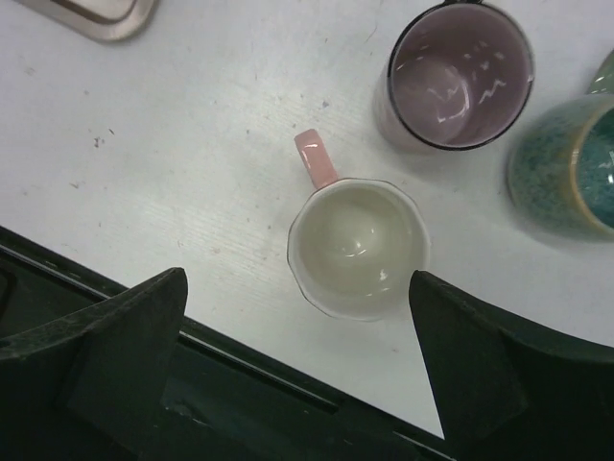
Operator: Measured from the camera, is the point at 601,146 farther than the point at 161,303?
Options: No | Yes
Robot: Yes
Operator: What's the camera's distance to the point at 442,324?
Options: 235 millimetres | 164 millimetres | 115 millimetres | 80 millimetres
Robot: 115 millimetres
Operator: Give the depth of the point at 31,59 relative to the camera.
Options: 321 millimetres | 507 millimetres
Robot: 321 millimetres
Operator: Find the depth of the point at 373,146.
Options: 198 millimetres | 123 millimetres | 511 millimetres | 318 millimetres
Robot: 318 millimetres
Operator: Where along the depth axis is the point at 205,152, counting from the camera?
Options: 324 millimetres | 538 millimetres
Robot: 324 millimetres
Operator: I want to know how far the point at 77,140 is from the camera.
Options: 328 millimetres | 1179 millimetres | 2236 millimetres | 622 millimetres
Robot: 328 millimetres
